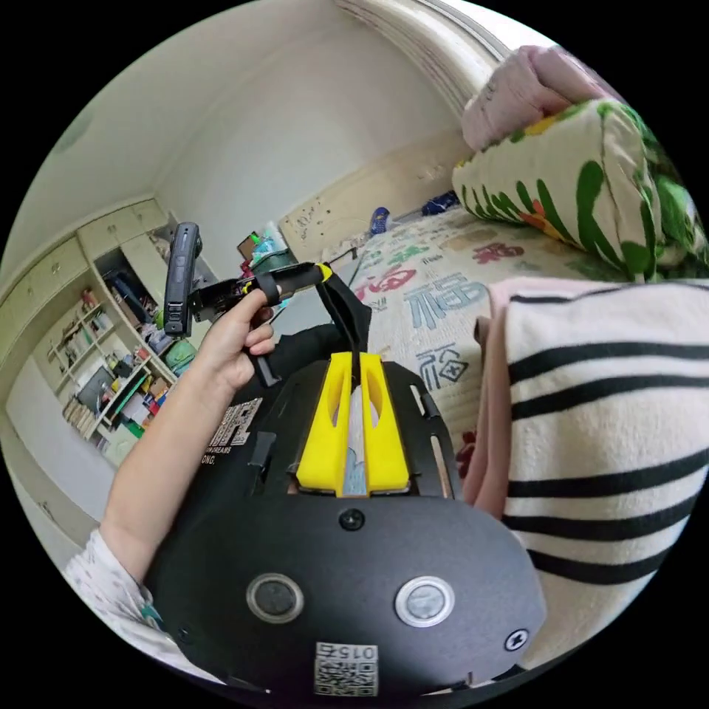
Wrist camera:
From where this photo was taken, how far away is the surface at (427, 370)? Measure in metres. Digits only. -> 0.221
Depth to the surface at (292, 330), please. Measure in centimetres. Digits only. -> 59.7
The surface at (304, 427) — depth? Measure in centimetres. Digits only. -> 7.5
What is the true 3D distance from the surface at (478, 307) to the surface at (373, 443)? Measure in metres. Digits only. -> 0.263
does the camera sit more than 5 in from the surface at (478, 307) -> Yes.
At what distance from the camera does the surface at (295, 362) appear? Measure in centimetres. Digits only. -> 38.5
